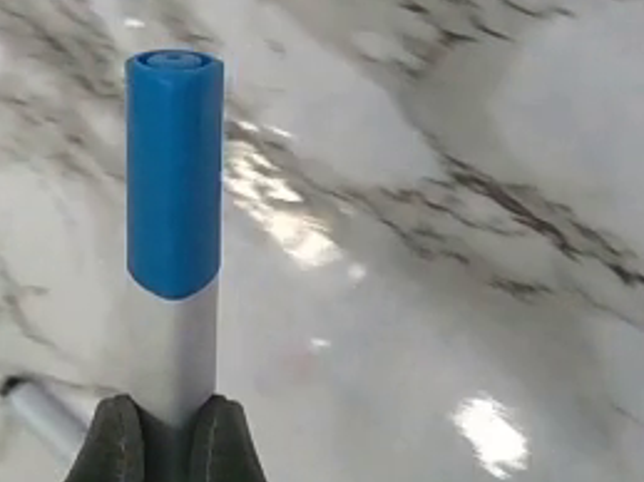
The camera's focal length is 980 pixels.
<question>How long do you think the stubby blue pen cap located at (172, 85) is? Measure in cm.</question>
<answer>3.2 centimetres</answer>
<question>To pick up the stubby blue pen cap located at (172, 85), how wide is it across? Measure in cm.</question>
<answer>1.2 centimetres</answer>
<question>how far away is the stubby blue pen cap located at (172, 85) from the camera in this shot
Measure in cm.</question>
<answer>11.6 centimetres</answer>
